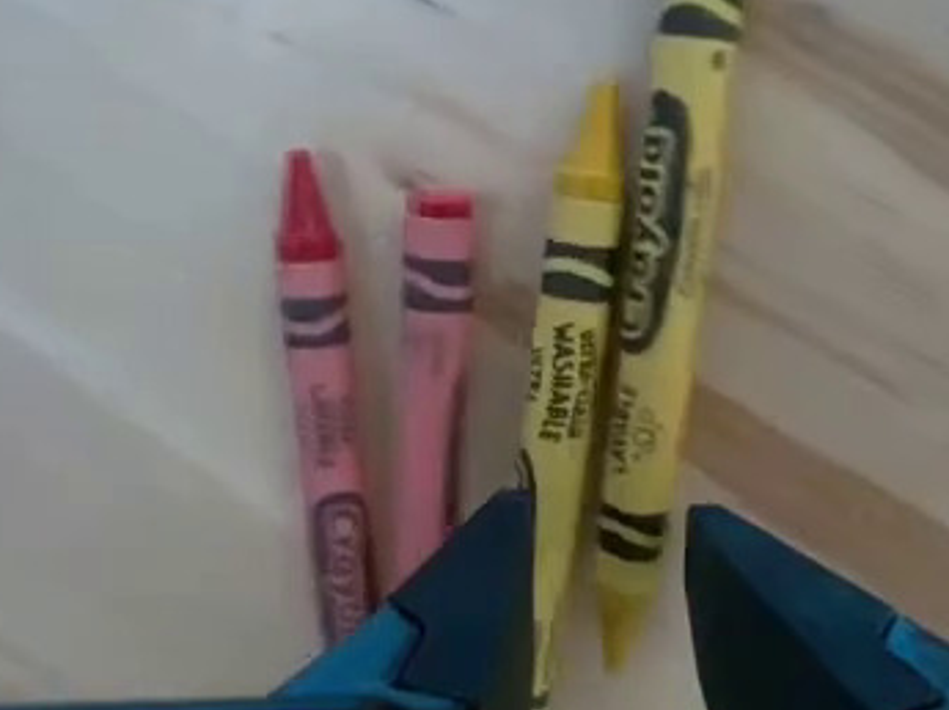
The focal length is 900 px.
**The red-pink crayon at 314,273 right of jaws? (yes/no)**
no

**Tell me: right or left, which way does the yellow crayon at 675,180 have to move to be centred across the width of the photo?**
left

